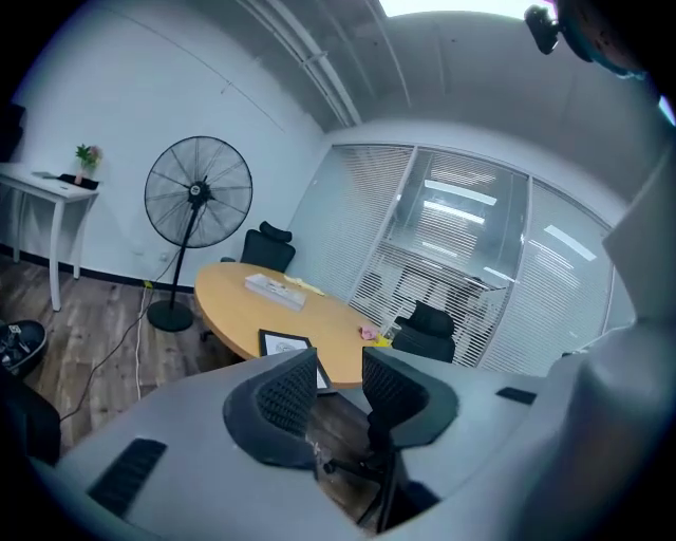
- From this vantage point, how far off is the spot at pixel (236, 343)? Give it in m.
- Around 0.311m.
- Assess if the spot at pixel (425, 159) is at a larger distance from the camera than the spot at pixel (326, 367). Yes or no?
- yes
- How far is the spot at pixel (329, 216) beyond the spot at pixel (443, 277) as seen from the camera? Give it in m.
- Looks like 0.571m.
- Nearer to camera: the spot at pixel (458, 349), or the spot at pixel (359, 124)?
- The spot at pixel (458, 349), by the look of it.
